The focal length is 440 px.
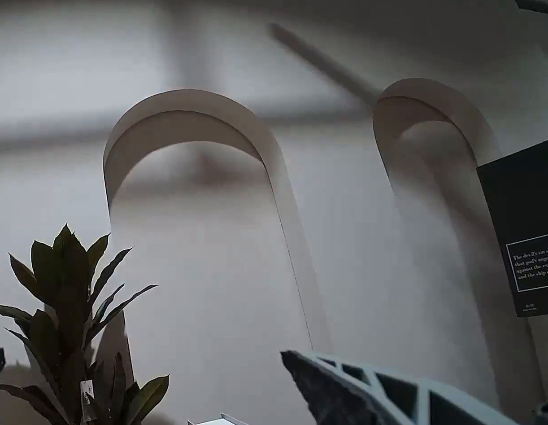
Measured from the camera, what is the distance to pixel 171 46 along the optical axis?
6.564 ft

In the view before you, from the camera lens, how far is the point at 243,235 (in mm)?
2022

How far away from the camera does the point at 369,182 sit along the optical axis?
83.53 inches

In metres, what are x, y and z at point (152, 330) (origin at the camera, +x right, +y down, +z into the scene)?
(-0.479, 0.489, 1.734)

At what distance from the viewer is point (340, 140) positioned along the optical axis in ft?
7.043

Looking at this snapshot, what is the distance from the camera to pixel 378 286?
1.956 meters

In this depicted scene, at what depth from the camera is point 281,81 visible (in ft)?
7.045

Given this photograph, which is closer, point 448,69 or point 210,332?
point 210,332

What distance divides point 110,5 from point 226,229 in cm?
120.7

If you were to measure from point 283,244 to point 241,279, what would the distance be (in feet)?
0.870

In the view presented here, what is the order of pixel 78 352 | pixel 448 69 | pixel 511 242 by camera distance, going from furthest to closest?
pixel 448 69
pixel 78 352
pixel 511 242

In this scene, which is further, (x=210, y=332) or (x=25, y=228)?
(x=210, y=332)

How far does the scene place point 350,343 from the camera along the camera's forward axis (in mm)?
1826

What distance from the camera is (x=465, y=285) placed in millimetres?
2376

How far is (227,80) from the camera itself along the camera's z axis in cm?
204.6

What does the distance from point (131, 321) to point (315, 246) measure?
831mm

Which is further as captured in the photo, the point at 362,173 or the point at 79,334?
the point at 362,173

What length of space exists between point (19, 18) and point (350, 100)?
162.5cm

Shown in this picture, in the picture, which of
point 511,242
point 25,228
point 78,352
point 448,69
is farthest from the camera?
point 448,69

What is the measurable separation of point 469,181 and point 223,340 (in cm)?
166.5

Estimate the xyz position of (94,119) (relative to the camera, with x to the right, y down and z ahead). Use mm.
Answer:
(-734, -407, 1741)

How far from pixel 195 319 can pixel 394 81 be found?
1.579m

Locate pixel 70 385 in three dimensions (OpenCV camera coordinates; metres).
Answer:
(-0.599, 0.532, 1.199)
